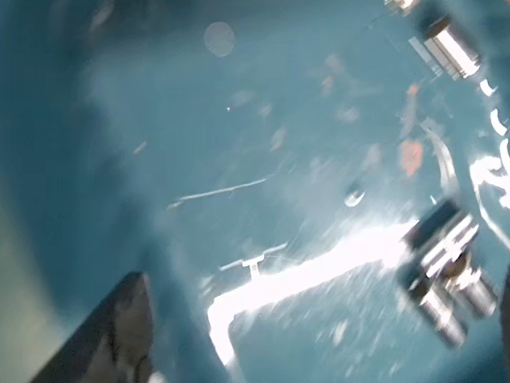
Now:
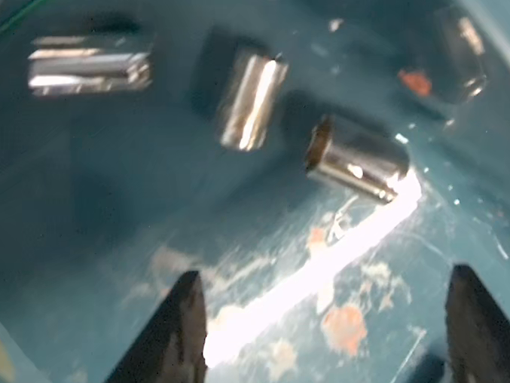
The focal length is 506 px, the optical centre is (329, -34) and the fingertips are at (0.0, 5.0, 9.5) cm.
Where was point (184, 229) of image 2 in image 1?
[347, 50]
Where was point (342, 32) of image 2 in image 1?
out of view
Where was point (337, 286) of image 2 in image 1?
[414, 127]
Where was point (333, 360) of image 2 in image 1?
[398, 173]
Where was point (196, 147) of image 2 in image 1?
[371, 5]
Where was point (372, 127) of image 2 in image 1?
[468, 33]
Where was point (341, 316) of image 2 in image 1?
[410, 147]
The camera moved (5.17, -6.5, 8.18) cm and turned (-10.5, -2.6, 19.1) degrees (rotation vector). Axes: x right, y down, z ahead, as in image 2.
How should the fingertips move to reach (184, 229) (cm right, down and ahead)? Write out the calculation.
Match in image 1: (347, 50)
Lens distortion: small
With the camera's turn undone = (347, 50) rotated by (10.5, 2.6, -19.1) degrees = (380, -56)
Parallax in y = -56 - 229 = -285 px
Pixels from centre = -56 - (-34) = -22 px
Depth = (focal length × move down - pixels from centre × move ahead) / parallax = (506 × (-6.5) - (-22) × 8.18) / (-285) = (-3289 - (-179.96)) / (-285) = -3109.04 / (-285) = 10.9 cm
Right of the camera ≈ -3.1 cm
Down from the camera ≈ 5.3 cm
Offset = (right, down, depth) - fingertips = (-3.1, 5.3, 10.9) - (0.0, 5.0, 9.5) = (-3.1, 0.3, 1.4) cm
Would the fingertips close on that exact spot? maybe
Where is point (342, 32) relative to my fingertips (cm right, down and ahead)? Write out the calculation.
Match in image 1: out of view, so can't triangulate
Depth ≈ 11.7 cm
Right of the camera = (x - centre x) × depth / focal length = (342 - 329) × 11.7 / 506 = 0.3 cm
Down from the camera = (y - centre y) × depth / focal length = (32 - (-34)) × 11.7 / 506 = 1.5 cm
Offset = (right, down, depth) - fingertips = (0.3, 1.5, 11.7) - (0.0, 5.0, 9.5) = (0.3, -3.5, 2.2) cm
Would the fingertips close on that exact spot? no
